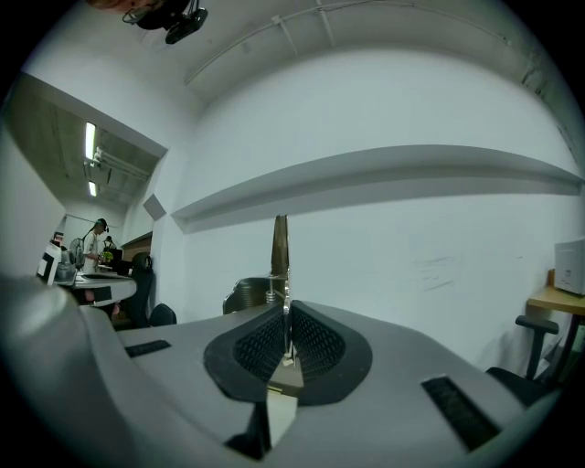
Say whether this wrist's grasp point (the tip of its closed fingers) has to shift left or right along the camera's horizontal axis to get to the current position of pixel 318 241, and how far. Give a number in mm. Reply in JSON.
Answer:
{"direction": "right", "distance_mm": 126}

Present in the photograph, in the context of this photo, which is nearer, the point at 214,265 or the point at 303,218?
the point at 303,218

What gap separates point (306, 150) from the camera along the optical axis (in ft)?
1.716

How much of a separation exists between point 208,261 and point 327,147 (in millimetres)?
976

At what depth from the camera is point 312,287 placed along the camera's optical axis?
1.885ft

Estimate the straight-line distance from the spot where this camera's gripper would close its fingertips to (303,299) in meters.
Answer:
0.531

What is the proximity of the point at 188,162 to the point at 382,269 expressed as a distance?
163.2cm

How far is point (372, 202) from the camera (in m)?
0.543

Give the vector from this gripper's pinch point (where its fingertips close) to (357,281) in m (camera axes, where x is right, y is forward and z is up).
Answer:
(0.274, 0.402, -0.142)

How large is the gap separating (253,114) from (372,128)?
779 millimetres

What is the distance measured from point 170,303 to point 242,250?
2.877 ft

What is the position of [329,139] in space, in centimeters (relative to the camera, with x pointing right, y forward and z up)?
(15.5, 49.0, 38.4)

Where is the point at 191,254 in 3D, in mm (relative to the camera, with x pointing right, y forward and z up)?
(-817, 971, -177)

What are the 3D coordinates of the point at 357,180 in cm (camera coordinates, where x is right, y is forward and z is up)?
(30.9, 58.4, 24.5)

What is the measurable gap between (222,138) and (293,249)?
37.78 inches

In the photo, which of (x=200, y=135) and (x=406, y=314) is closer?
(x=406, y=314)

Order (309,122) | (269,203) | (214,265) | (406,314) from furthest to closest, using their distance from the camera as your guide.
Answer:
(214,265)
(269,203)
(309,122)
(406,314)

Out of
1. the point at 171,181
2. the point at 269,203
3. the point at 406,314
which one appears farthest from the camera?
the point at 171,181

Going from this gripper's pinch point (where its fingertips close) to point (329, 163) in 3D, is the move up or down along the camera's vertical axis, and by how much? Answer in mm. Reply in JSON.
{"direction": "up", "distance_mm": 340}

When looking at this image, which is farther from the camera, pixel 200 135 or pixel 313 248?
pixel 200 135

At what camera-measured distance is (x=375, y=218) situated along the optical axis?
528mm

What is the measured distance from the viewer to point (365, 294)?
48.6cm

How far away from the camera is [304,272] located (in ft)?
1.970

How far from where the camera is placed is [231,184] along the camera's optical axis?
66.5cm

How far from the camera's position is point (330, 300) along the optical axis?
53.4 cm

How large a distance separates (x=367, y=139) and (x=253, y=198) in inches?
26.00

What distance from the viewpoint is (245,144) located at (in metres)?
0.696
